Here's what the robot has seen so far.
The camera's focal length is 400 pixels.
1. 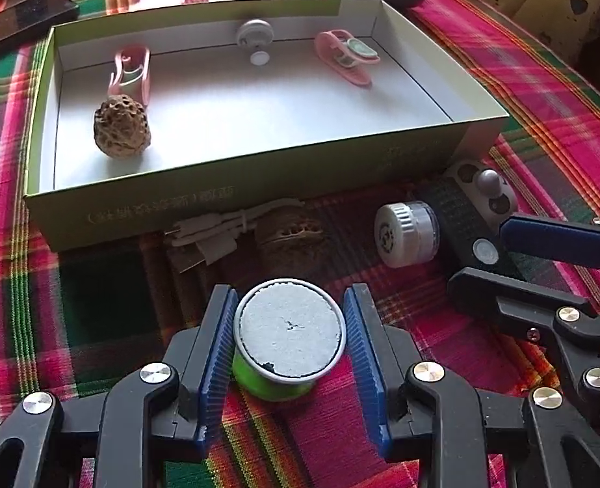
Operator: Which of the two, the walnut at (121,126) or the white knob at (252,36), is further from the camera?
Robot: white knob
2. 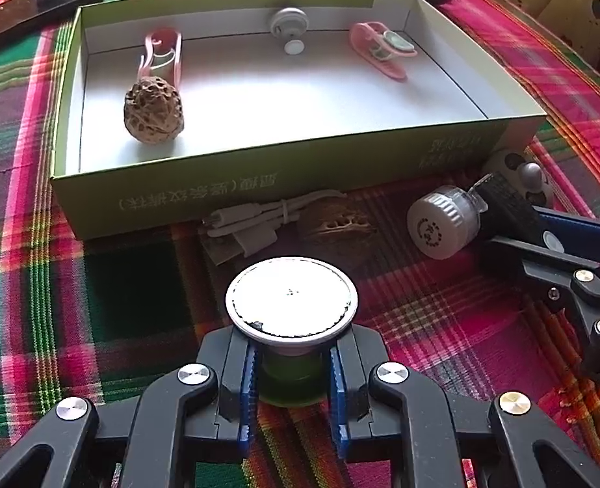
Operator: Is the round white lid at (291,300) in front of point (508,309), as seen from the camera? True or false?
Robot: True.
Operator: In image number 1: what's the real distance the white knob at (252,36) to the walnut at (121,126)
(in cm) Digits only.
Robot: 12
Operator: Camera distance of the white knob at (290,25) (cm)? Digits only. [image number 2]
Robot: 22
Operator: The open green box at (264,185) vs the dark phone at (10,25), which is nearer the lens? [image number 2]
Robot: open green box
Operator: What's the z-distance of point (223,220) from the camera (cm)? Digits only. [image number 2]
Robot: 14
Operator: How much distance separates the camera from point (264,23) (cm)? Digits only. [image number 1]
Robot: 23
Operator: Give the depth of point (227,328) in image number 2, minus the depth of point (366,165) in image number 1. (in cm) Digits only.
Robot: -8
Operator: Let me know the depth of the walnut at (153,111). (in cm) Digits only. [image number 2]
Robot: 15
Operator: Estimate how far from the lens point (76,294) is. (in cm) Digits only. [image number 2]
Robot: 13
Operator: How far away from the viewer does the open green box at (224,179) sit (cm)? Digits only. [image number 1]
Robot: 15
